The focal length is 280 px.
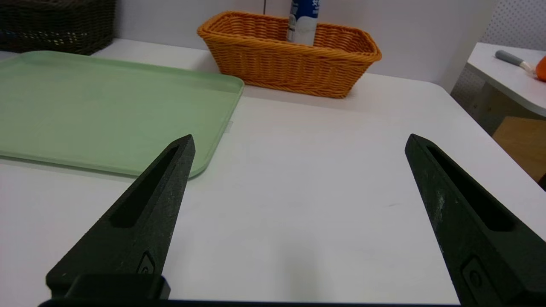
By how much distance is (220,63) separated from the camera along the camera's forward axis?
1.541 feet

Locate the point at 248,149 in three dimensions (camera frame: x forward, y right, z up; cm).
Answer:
(34.0, -3.3, 0.8)

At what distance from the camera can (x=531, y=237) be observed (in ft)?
0.23

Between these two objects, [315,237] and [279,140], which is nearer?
[315,237]

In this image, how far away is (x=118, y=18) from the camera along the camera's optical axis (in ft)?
2.00

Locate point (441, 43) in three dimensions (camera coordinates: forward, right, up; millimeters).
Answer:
(566, 343, 231)

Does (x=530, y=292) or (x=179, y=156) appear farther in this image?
(x=179, y=156)

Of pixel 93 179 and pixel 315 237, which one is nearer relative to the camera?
pixel 315 237

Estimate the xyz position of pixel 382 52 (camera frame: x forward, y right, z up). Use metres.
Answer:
(0.589, 0.230, 0.221)

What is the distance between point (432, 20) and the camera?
0.54 meters

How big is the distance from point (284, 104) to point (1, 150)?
346 mm

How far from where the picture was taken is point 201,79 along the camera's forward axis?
482 millimetres

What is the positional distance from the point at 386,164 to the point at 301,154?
10.7 cm

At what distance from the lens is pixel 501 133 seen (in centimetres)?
87.4

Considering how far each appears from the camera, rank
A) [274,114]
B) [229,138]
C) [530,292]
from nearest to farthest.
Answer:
[530,292]
[229,138]
[274,114]

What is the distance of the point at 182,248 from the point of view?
22.3 centimetres

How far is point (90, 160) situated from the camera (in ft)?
0.96

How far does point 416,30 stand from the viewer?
557mm

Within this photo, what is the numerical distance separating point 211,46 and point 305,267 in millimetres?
364

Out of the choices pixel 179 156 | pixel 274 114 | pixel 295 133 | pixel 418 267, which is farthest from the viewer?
pixel 274 114

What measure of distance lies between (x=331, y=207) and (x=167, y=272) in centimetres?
15.8

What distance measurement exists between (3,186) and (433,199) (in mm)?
344

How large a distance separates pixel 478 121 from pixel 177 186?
1.04 meters
